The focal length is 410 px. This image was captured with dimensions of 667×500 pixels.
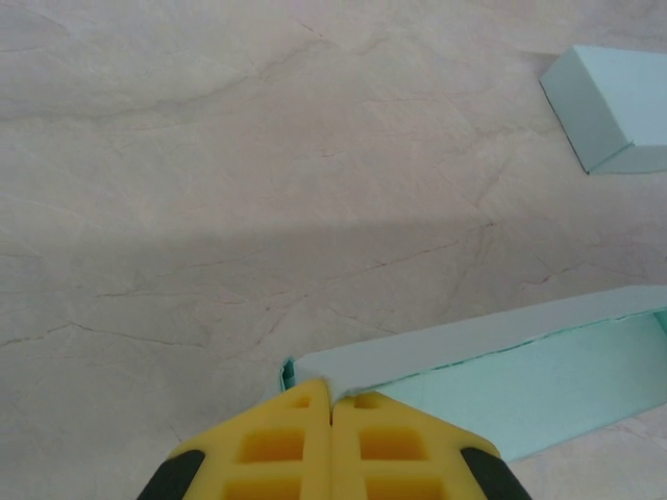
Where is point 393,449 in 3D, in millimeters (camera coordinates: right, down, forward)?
(12, 35, 73)

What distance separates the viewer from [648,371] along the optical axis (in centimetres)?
13.5

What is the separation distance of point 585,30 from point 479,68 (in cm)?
18.7

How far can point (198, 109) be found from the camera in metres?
0.252

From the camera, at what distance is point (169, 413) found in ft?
0.610

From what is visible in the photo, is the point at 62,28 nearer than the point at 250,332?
No

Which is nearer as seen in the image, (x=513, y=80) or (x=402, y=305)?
(x=402, y=305)

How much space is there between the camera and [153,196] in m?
0.222

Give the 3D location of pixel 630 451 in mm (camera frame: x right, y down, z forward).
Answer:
(190, 126, 255)

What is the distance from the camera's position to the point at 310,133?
0.271m

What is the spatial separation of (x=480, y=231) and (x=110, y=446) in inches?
9.80

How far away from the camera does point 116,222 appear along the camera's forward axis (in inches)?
8.29

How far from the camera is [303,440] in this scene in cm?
7.0

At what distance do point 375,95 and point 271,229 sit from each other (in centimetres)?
14.1

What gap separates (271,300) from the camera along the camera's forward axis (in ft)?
0.723

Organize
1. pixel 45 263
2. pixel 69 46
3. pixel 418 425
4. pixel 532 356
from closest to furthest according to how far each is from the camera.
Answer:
pixel 418 425 → pixel 532 356 → pixel 45 263 → pixel 69 46

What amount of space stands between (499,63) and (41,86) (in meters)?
0.356

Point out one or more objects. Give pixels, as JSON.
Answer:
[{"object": "long wall", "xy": [469, 339]}]
